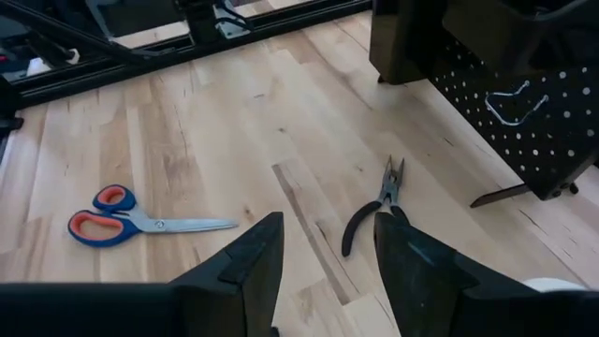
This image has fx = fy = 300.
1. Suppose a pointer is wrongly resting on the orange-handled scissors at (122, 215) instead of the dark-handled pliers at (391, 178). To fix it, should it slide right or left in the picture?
right
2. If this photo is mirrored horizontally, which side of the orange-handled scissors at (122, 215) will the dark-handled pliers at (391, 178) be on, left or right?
left
